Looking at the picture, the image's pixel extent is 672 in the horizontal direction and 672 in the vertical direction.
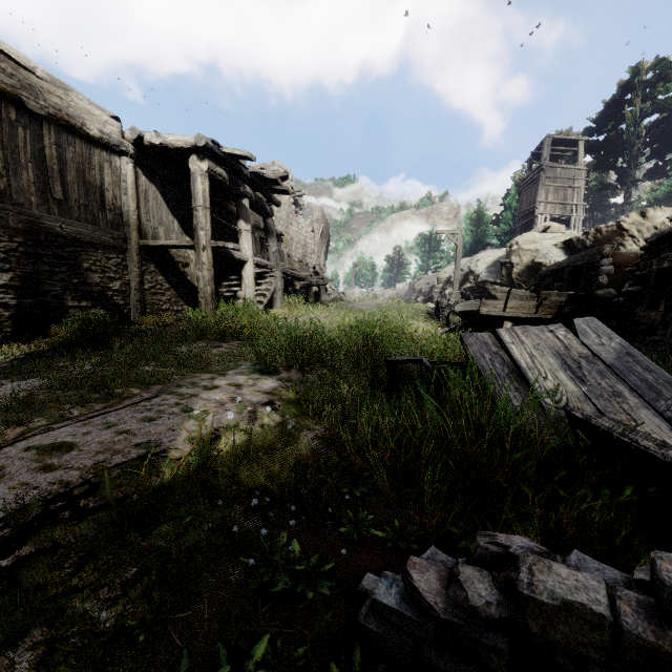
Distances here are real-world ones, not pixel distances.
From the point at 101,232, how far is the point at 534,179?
30.3 metres

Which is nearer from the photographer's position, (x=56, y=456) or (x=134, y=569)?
(x=134, y=569)

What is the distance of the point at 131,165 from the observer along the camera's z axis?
9.06 m

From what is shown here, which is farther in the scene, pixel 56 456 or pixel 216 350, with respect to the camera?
pixel 216 350

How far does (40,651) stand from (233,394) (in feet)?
8.34

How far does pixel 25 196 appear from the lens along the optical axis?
661 cm

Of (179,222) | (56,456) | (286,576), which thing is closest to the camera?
(286,576)

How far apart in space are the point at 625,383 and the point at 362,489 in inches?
100

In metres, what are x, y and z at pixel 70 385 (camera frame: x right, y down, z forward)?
(-2.89, 0.54, 3.66)

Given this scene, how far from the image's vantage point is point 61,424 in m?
2.84

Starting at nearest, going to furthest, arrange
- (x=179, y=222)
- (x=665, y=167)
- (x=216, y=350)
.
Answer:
(x=216, y=350), (x=179, y=222), (x=665, y=167)

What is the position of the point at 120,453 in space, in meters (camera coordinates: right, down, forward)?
(-1.53, 0.83, 2.38)

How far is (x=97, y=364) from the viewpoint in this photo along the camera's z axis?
455 cm

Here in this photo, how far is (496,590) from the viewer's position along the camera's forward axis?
1061mm

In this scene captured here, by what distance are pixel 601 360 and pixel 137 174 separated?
11225 millimetres

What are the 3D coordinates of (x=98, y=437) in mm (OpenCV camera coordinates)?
(-1854, 790, 2619)

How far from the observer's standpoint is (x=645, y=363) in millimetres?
3068

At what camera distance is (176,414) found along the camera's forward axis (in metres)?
3.10

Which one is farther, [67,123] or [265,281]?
[265,281]

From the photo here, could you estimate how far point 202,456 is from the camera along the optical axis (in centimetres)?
242

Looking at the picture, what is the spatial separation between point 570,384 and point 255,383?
3262mm

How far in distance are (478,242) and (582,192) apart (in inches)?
892

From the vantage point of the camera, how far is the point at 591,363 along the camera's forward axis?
3219 millimetres
